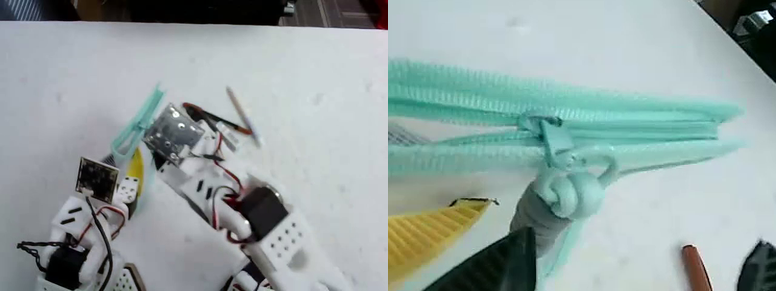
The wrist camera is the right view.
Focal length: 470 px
Operator: Distance of point (717, 191) from camera < 20 cm?
Robot: nope
Operator: Distance of point (769, 22) from camera < 140 cm?
Robot: yep
Operator: Distance of point (584, 253) from camera < 80 cm?
Robot: yep
Operator: Distance of point (694, 202) from camera < 20 cm?
Robot: nope
Operator: Distance of point (735, 186) from camera < 60 cm?
Robot: yep
